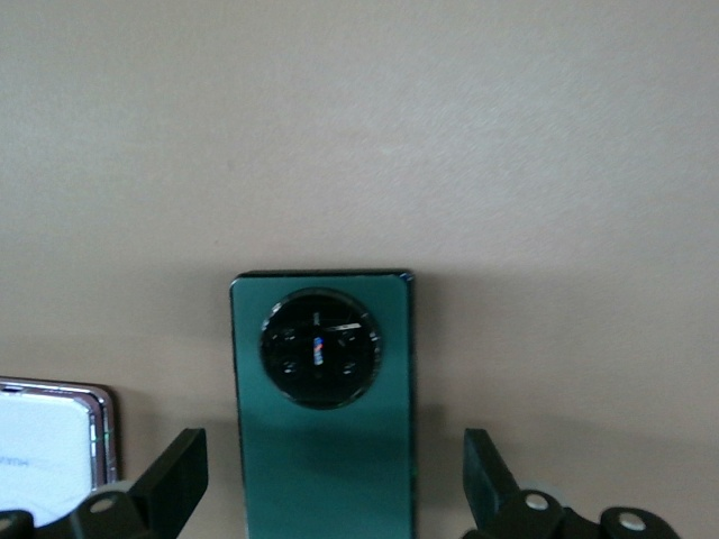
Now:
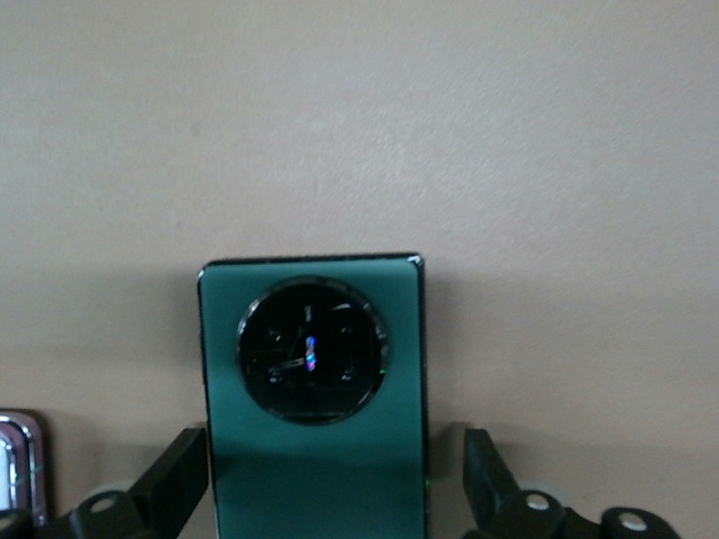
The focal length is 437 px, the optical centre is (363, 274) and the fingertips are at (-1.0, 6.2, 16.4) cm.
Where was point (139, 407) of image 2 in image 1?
[186, 387]
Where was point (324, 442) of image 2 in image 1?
[329, 423]
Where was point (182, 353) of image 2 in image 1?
[219, 345]
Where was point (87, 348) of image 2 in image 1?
[146, 338]
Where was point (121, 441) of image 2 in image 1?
[172, 414]
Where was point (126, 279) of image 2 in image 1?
[176, 284]
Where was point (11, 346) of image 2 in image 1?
[90, 334]
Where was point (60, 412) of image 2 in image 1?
[126, 388]
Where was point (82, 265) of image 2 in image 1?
[143, 273]
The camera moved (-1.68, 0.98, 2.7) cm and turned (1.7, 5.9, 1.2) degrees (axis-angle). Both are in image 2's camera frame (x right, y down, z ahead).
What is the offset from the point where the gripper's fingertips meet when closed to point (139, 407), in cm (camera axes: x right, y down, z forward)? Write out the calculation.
Same point in image 1: (186, 387)
Lens distortion: small
Corrected for the turn = (186, 387) rotated by (-1.7, -5.9, -1.2) degrees = (132, 411)
Parallax in x = 132 - 139 = -7 px, too small to triangulate
Depth by eye: about 14.9 cm
Right of the camera = (x - centre x) * depth / focal length = (139 - 363) * 14.9 / 437 = -7.6 cm
Down from the camera = (y - centre y) * depth / focal length = (407 - 274) * 14.9 / 437 = 4.5 cm
From the fingertips = (right, down, depth) - fingertips = (-7.6, 4.5, 14.9) - (-1.0, 6.2, 16.4) = (-6.6, -1.7, -1.5) cm
Between the fingers? no
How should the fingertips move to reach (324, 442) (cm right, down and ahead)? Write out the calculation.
Same point in image 1: (329, 423)
Lens distortion: small
Corrected for the turn = (329, 423) rotated by (-1.7, -5.9, -1.2) degrees = (286, 441)
Parallax in x = 286 - 324 = -38 px
Pixels from centre = 286 - 363 = -77 px
Depth = (focal length * move right - pixels from centre * move ahead) / parallax = (437 * (-1.68) - (-77) * 2.7) / (-38) = (-734.16 - (-207.9)) / (-38) = -526.26 / (-38) = 13.8 cm
Right of the camera = (x - centre x) * depth / focal length = (324 - 363) * 13.8 / 437 = -1.2 cm
Down from the camera = (y - centre y) * depth / focal length = (442 - 274) * 13.8 / 437 = 5.3 cm
From the fingertips = (right, down, depth) - fingertips = (-1.2, 5.3, 13.8) - (-1.0, 6.2, 16.4) = (-0.2, -0.9, -2.6) cm
Between the fingers? maybe
